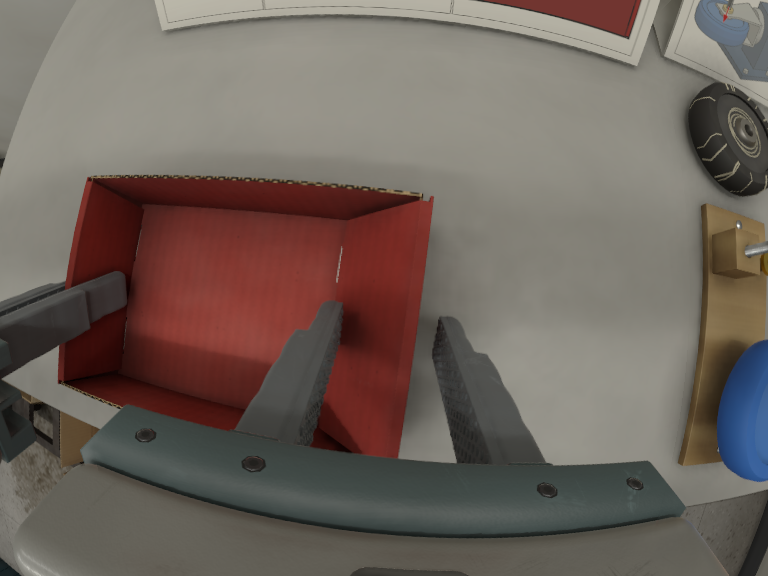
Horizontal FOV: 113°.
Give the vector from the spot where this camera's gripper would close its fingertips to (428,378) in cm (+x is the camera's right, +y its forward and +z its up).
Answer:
(2.5, 2.6, -3.3)

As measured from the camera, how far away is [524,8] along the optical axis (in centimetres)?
22.6

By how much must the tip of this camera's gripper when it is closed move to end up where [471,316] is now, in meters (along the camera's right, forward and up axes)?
(0.051, 0.027, 0.005)

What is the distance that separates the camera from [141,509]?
47 mm

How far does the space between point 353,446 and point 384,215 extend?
0.390 ft

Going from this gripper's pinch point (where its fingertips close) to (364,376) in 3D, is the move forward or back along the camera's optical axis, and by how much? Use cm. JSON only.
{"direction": "back", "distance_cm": 1.9}

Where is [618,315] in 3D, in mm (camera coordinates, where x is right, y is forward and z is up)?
(157, 228, -18)

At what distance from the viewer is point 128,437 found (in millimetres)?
63

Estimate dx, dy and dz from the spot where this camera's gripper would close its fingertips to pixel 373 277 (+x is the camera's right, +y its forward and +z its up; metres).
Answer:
(-0.008, -0.012, 0.028)

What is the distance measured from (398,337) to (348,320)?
0.04 m

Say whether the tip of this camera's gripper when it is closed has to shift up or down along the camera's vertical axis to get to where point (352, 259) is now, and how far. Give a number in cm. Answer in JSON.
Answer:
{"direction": "up", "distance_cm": 3.8}

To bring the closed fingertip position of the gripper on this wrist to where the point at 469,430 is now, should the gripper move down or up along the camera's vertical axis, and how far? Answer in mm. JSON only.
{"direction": "down", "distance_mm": 23}

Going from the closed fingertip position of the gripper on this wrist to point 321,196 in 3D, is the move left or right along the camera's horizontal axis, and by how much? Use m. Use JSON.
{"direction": "left", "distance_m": 0.035}

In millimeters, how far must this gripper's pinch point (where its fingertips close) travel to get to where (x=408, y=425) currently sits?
68

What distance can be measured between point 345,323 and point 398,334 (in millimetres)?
44

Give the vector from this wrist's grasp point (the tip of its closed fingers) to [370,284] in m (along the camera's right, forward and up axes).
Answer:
(-0.009, -0.011, 0.024)

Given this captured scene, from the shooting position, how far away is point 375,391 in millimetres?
180

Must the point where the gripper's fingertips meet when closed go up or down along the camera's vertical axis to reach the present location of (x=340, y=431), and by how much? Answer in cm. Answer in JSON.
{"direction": "down", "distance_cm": 5.4}

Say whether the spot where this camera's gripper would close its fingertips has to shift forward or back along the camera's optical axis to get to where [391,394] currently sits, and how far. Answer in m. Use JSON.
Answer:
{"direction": "back", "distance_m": 0.036}

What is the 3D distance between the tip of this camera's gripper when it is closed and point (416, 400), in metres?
0.06
